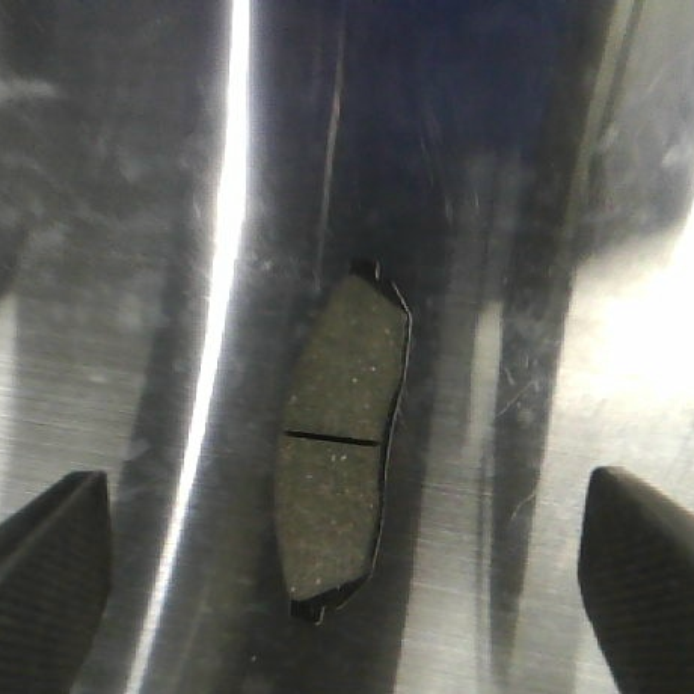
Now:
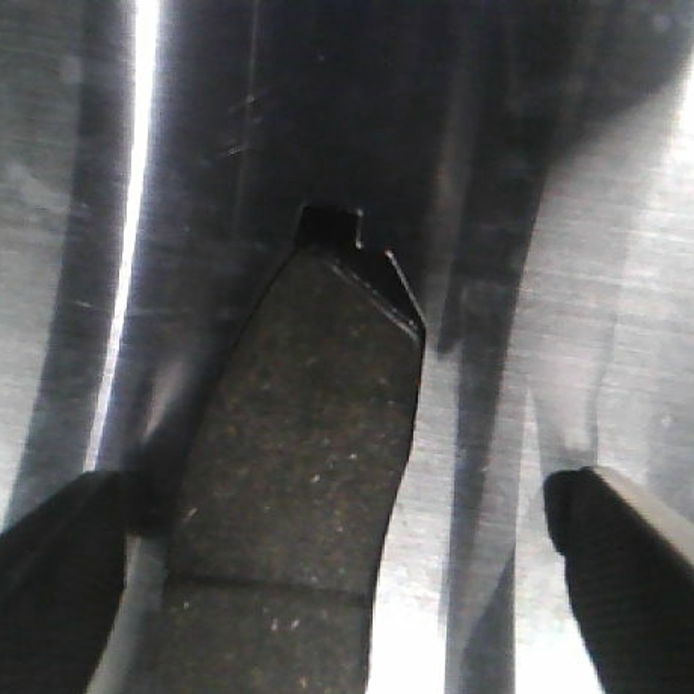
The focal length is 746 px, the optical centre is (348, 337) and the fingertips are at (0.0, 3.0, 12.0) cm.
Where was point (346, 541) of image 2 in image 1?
[370, 412]
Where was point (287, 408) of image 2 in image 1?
[342, 344]
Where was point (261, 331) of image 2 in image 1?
[329, 309]
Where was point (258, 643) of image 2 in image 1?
[324, 468]
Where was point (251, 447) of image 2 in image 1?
[324, 364]
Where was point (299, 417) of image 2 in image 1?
[347, 349]
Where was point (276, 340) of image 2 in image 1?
[337, 312]
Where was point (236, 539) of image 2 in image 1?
[315, 412]
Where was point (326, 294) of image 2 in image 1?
[360, 291]
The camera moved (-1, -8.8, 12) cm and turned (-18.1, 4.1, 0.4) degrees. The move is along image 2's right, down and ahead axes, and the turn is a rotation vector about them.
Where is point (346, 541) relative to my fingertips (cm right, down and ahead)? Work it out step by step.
Match in image 1: (370, 412)
Lens distortion: small
Corrected for the turn = (370, 412) rotated by (18.1, -4.1, -0.4) degrees = (316, 173)
Disparity in y = 173 - 541 = -368 px
Pixels from centre = 173 - 337 = -164 px
Depth = (focal length * move down - pixels from centre * move ahead) / disparity = (746 * (-8.8) - (-164) * 12) / (-368) = (-6564.8 - (-1968)) / (-368) = -4596.8 / (-368) = 12.5 cm
Right of the camera = (x - centre x) * depth / focal length = (346 - 348) * 12.5 / 746 = 0.0 cm
Down from the camera = (y - centre y) * depth / focal length = (541 - 337) * 12.5 / 746 = 3.4 cm
From the fingertips = (right, down, depth) - fingertips = (0.0, 3.4, 12.5) - (0.0, 3.0, 12.0) = (0.0, 0.4, 0.5) cm
Would the fingertips close on that exact spot? yes
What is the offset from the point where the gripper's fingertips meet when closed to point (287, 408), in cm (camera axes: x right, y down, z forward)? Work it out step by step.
Match in image 1: (342, 344)
Lens distortion: small
Corrected for the turn = (342, 344) rotated by (18.1, -4.1, -0.4) degrees = (286, 101)
Disparity in y = 101 - 408 = -307 px
Pixels from centre = 101 - 337 = -236 px
Depth = (focal length * move down - pixels from centre * move ahead) / disparity = (746 * (-8.8) - (-236) * 12) / (-307) = (-6564.8 - (-2832)) / (-307) = -3732.8 / (-307) = 12.2 cm
Right of the camera = (x - centre x) * depth / focal length = (287 - 348) * 12.2 / 746 = -1.0 cm
Down from the camera = (y - centre y) * depth / focal length = (408 - 337) * 12.2 / 746 = 1.2 cm
From the fingertips = (right, down, depth) - fingertips = (-1.0, 1.2, 12.2) - (0.0, 3.0, 12.0) = (-1.0, -1.8, 0.2) cm
Would the fingertips close on that exact spot? maybe
